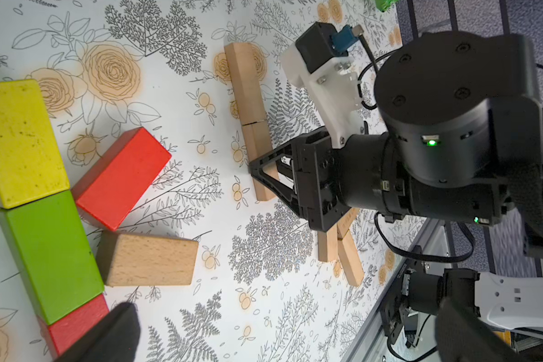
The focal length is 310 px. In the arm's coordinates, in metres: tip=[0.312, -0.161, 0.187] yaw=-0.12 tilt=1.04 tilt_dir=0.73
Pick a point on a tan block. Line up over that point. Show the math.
Tan block: at (137, 259)
Going straight down, the gripper lands at: (110, 270)
Error right in the image ≈ 0.016 m
Error up in the image ≈ 0.004 m
Image right, in the arm's axes = (cos(yaw), sin(yaw)) = (cos(-0.12), sin(-0.12)) = (0.993, -0.120)
Image up, in the arm's axes = (-sin(yaw), cos(yaw)) = (0.120, 0.993)
Move = error right · image right + error up · image up = 0.016 · (0.993, -0.120) + 0.004 · (0.120, 0.993) = (0.016, 0.002) m
Goal = tip + move = (0.312, -0.161) + (0.016, 0.002) = (0.328, -0.159) m
Length of the move = √(0.016² + 0.002²) = 0.016 m
Already lined up (within 0.02 m)? 0.016 < 0.02, so yes
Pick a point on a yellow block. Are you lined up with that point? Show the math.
Yellow block: at (3, 108)
Going straight down, the gripper lands at: (110, 270)
Error right in the image ≈ -0.062 m
Error up in the image ≈ 0.078 m
Image right, in the arm's axes = (cos(yaw), sin(yaw)) = (cos(-0.12), sin(-0.12)) = (0.993, -0.120)
Image up, in the arm's axes = (-sin(yaw), cos(yaw)) = (0.120, 0.993)
Move = error right · image right + error up · image up = -0.062 · (0.993, -0.120) + 0.078 · (0.120, 0.993) = (-0.052, 0.085) m
Goal = tip + move = (0.312, -0.161) + (-0.052, 0.085) = (0.260, -0.076) m
Length of the move = √((-0.052)² + 0.085²) = 0.100 m
Lined up (within 0.02 m)? 0.100 ≥ 0.02, so no
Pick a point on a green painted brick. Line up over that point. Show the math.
Green painted brick: at (43, 229)
Going straight down, the gripper lands at: (110, 270)
Error right in the image ≈ -0.037 m
Error up in the image ≈ 0.023 m
Image right, in the arm's axes = (cos(yaw), sin(yaw)) = (cos(-0.12), sin(-0.12)) = (0.993, -0.120)
Image up, in the arm's axes = (-sin(yaw), cos(yaw)) = (0.120, 0.993)
Move = error right · image right + error up · image up = -0.037 · (0.993, -0.120) + 0.023 · (0.120, 0.993) = (-0.034, 0.027) m
Goal = tip + move = (0.312, -0.161) + (-0.034, 0.027) = (0.278, -0.134) m
Length of the move = √((-0.034)² + 0.027²) = 0.043 m
Already lined up (within 0.02 m)? 0.043 ≥ 0.02, so no
